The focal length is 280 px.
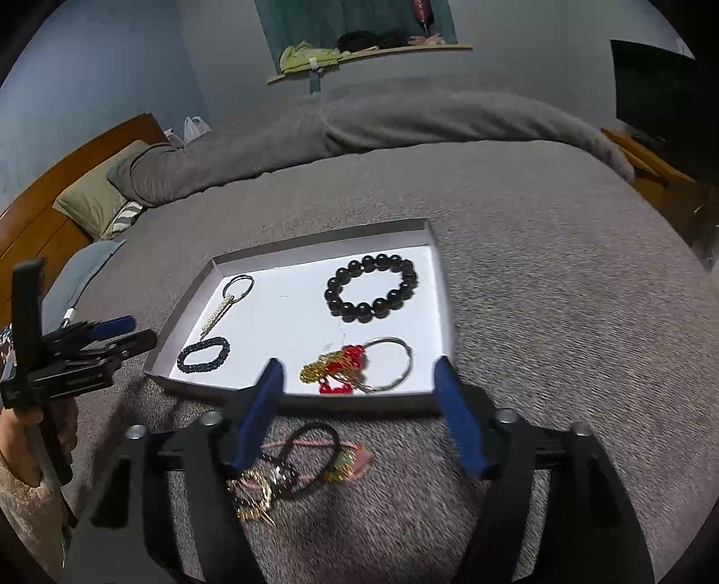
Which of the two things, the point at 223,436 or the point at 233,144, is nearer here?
the point at 223,436

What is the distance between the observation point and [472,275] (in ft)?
0.810

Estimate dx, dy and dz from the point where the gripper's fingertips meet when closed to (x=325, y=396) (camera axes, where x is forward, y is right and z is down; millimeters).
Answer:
(31, -20, 26)

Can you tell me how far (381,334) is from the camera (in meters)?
0.229

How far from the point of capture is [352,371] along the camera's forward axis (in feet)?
0.659

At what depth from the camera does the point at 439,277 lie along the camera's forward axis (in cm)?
23.5

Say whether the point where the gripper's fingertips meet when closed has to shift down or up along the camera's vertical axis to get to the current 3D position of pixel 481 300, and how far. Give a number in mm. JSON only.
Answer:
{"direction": "up", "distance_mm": 32}

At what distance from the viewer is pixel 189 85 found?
154.5 centimetres

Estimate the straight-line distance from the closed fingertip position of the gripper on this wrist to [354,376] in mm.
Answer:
75

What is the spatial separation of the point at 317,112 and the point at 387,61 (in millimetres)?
1538

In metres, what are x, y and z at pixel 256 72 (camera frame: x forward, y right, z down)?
(1.616, -0.821, -1.836)

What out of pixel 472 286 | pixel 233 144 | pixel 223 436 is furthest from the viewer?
pixel 233 144

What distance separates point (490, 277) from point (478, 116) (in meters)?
0.499

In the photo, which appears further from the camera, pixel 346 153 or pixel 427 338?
pixel 346 153

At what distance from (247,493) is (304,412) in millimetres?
80

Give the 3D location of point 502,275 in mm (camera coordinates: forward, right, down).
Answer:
(237, 139, -19)

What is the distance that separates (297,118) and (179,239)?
0.480 m

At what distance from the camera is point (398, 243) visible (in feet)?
0.974

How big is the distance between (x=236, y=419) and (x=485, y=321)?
0.194 m

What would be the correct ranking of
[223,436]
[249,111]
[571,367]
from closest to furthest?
1. [223,436]
2. [571,367]
3. [249,111]

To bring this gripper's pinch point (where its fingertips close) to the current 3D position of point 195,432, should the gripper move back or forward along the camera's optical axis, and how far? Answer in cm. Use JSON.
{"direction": "back", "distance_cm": 6.3}

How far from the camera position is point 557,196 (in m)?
0.308

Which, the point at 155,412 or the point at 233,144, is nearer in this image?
the point at 155,412

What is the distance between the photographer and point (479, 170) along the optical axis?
0.410 metres

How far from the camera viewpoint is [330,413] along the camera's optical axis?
0.184 metres

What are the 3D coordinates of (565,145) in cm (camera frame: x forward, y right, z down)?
(43.2, 48.9, -34.7)

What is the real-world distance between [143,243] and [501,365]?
0.904 m
